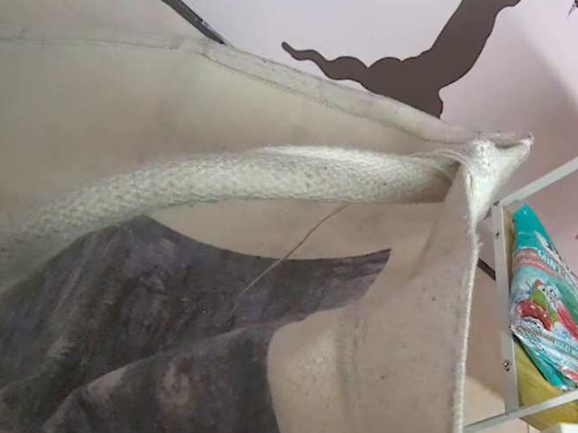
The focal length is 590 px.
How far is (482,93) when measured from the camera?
2.220 ft

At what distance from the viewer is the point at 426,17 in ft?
2.057

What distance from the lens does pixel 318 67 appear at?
69.0 centimetres

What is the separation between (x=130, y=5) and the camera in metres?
0.581

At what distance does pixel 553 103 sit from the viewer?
667 millimetres

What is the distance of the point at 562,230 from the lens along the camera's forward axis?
80.1 cm
